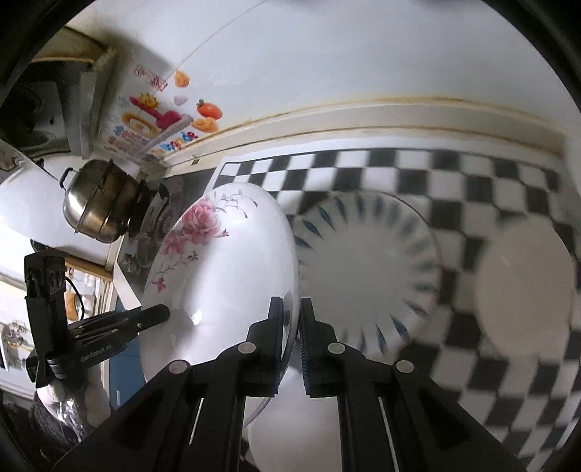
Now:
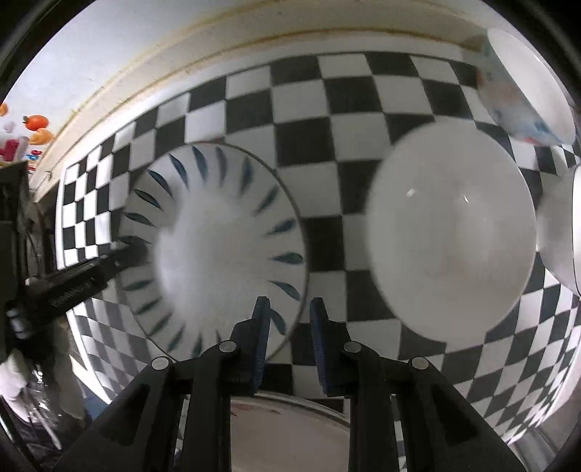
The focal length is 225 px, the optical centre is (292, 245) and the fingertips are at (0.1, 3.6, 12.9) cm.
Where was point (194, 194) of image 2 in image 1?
[365, 226]
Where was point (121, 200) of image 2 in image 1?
[290, 208]
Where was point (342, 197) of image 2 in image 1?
[464, 259]
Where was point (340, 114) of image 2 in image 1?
[473, 202]
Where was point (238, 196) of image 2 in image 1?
[399, 237]
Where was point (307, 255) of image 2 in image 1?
[439, 291]
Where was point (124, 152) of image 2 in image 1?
[298, 173]
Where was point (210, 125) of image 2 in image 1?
[383, 182]
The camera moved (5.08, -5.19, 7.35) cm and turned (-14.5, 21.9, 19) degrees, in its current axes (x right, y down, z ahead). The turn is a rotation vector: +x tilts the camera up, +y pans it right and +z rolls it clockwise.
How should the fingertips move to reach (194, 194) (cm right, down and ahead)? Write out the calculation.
Match in image 1: (365, 226)
Lens distortion: too large to triangulate
Estimated depth ≈ 18.0 cm
Right of the camera ≈ -8.6 cm
Down from the camera ≈ -4.5 cm
Offset = (right, down, depth) − fingertips = (-8.6, -4.5, 18.0) − (0.1, 3.6, 12.9) = (-8.7, -8.1, 5.1) cm
Between the fingers? no
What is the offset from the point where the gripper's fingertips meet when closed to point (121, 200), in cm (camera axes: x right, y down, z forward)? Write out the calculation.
Match in image 1: (290, 208)
Lens distortion: too large to triangulate
Estimated depth ≈ 20.3 cm
Right of the camera ≈ -20.1 cm
Down from the camera ≈ -5.4 cm
Offset = (right, down, depth) − fingertips = (-20.1, -5.4, 20.3) − (0.1, 3.6, 12.9) = (-20.2, -9.0, 7.4) cm
Between the fingers? no
